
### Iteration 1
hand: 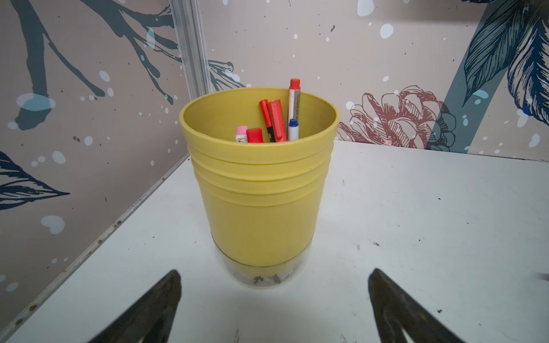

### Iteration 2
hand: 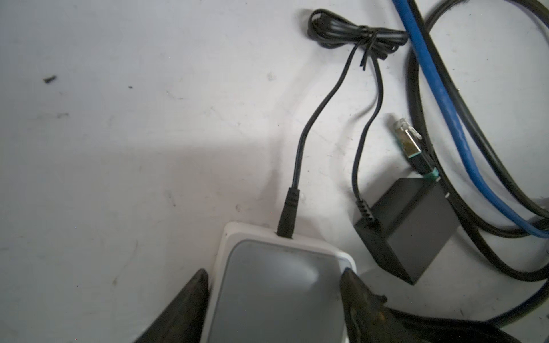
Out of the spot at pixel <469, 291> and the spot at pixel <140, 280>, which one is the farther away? It would be the spot at pixel <469, 291>.
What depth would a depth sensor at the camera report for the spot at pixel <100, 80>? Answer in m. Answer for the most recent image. Looks like 0.090 m.
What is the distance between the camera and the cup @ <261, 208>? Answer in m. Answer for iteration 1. It's 0.128 m away.
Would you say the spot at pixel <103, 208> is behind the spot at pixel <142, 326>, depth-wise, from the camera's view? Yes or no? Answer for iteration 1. yes
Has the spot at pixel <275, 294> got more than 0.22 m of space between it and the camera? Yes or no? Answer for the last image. no
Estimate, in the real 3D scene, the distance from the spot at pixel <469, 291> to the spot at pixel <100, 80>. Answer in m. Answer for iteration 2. About 0.273 m apart.
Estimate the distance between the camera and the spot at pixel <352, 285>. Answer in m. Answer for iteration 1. The camera is 0.197 m from the spot at pixel <352, 285>.
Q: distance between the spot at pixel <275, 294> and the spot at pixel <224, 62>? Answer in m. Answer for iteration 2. The distance is about 0.113 m.
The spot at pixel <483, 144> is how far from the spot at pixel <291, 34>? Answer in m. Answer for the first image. Close to 0.488 m.
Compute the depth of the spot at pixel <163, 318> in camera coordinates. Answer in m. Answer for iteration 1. It's roughly 0.081 m from the lens.
